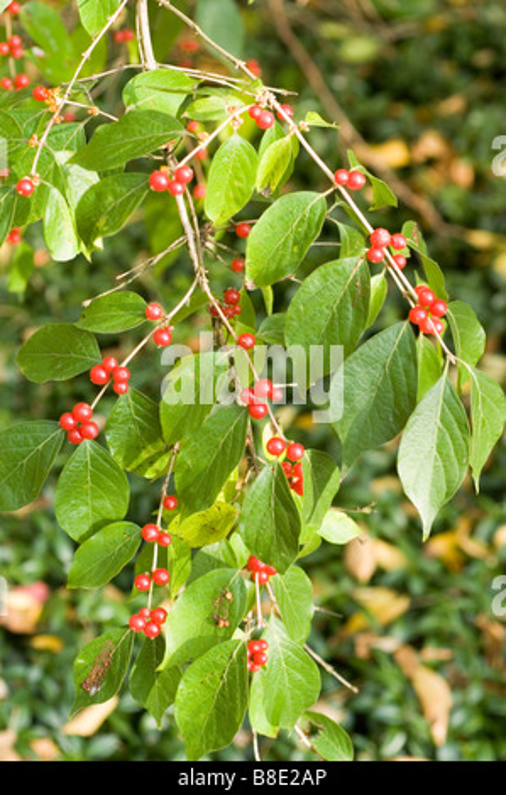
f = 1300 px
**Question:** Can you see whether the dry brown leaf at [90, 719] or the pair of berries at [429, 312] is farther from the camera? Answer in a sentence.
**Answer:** The dry brown leaf lies farther out.

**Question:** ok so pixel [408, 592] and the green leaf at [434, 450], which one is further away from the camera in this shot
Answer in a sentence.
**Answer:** The more distant is pixel [408, 592].

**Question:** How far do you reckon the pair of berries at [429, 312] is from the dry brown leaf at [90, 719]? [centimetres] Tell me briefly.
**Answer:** Just about 42 cm.

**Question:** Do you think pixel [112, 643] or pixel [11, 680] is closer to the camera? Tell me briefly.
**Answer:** Closer: pixel [112, 643]

